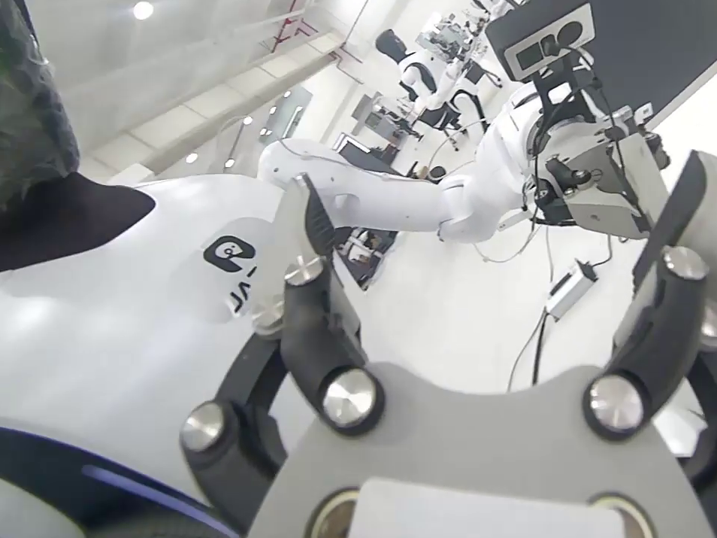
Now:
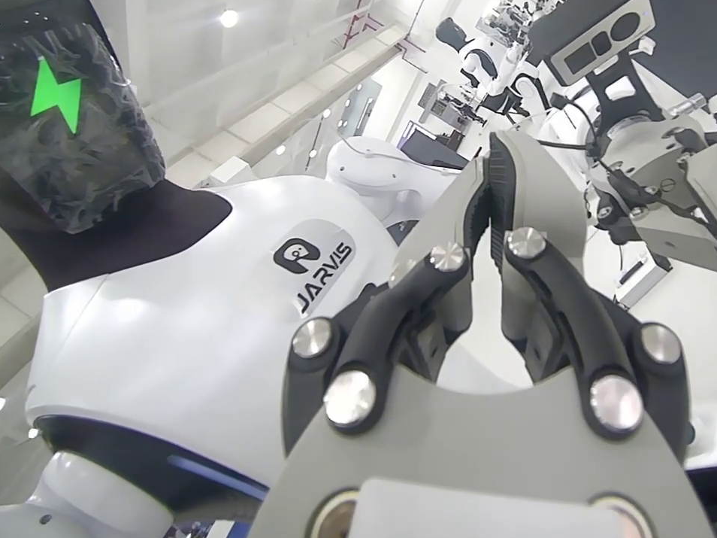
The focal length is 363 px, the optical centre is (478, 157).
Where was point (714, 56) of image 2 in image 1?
[631, 84]
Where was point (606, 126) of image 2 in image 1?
[546, 126]
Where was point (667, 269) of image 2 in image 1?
[593, 279]
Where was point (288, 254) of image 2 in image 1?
[221, 252]
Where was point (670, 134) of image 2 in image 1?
[600, 132]
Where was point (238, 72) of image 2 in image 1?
[151, 69]
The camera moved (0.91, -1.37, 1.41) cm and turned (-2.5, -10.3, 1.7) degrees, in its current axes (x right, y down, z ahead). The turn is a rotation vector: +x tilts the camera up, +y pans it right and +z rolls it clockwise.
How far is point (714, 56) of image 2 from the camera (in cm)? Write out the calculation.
Match in image 1: (631, 84)
Lens distortion: small
Corrected for the turn = (631, 84) rotated by (2.5, 10.3, -1.7) degrees = (715, 53)
Parallax in y = 53 - 56 = -3 px, too small to triangulate
Depth by eye ≈ 147.4 cm
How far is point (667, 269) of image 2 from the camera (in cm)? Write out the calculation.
Match in image 1: (593, 279)
Lens distortion: small
Corrected for the turn = (593, 279) rotated by (2.5, 10.3, -1.7) degrees = (671, 266)
Parallax in x = 671 - 667 = 4 px, too small to triangulate
Depth by eye ≈ 142.7 cm
